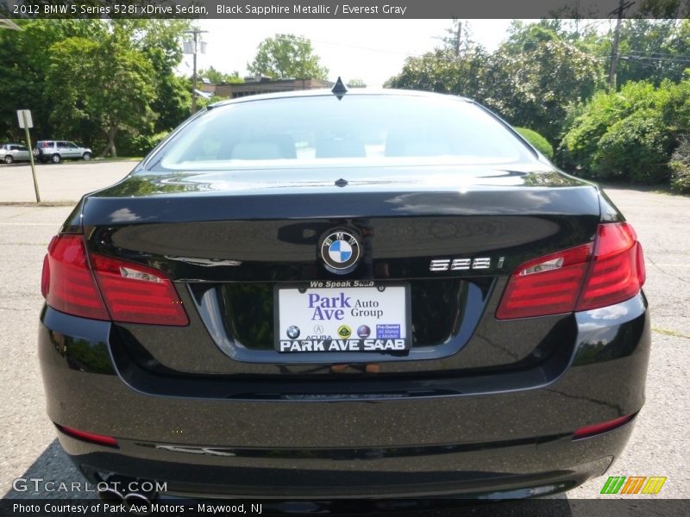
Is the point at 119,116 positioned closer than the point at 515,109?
No

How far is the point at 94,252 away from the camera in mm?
1548

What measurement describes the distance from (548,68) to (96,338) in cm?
3166

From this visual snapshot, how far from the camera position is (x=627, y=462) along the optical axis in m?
2.45

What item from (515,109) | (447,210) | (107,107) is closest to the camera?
(447,210)

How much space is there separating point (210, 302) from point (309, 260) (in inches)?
11.1

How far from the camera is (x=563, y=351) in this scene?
5.05ft

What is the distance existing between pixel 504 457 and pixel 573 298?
1.49ft

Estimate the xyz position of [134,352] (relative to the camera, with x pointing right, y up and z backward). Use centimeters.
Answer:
(-56, -25, -156)

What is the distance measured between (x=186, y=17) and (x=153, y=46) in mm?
4056

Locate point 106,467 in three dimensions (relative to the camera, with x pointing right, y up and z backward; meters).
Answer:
(-0.65, -0.57, -1.60)

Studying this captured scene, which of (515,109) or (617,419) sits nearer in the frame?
(617,419)

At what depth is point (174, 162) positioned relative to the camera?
2.26 metres

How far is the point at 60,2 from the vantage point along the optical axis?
38.2 m

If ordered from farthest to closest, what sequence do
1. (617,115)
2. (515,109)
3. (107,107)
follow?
(107,107), (515,109), (617,115)

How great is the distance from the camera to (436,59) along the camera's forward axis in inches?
1358

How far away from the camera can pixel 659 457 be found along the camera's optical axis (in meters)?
2.47

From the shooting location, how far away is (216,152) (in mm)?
2424

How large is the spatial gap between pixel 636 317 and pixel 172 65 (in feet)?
174

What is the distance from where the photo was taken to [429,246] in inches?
58.1

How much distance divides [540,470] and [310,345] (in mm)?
702

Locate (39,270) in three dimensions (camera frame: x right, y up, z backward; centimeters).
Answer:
(-322, -13, -614)
